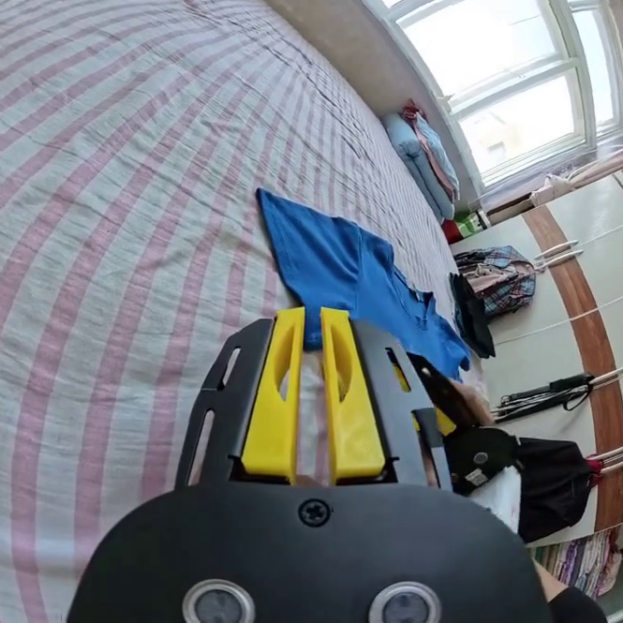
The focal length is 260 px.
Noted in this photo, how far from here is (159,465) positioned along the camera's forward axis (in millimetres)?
139

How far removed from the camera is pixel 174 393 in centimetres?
16.3

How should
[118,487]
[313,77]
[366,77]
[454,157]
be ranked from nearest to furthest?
[118,487], [313,77], [366,77], [454,157]

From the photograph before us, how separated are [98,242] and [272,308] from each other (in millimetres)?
170

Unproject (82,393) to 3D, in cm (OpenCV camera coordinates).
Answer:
(-14.0, 5.1, 12.0)

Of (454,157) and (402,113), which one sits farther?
(454,157)

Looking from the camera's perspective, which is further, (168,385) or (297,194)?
(297,194)

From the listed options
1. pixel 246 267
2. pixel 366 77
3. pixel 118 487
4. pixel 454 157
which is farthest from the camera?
pixel 454 157

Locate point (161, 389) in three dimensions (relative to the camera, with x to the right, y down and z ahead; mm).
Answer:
(-101, 53, 157)

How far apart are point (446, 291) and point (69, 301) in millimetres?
1208

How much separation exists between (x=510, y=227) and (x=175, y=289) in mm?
2817

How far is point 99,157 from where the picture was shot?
15.0 centimetres

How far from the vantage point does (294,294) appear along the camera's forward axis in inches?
11.83

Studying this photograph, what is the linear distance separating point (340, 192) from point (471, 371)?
94.6 cm

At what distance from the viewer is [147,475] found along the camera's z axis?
131 millimetres

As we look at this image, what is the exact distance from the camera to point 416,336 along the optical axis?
555 mm

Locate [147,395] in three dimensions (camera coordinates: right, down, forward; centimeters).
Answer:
(-10.9, 5.7, 15.1)

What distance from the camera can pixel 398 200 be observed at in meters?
0.906

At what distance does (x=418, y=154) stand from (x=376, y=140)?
548 millimetres

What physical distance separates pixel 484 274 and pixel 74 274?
234.8 centimetres

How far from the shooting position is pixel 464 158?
1.948 meters

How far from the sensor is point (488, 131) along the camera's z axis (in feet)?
6.301

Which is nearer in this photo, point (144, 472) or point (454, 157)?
point (144, 472)
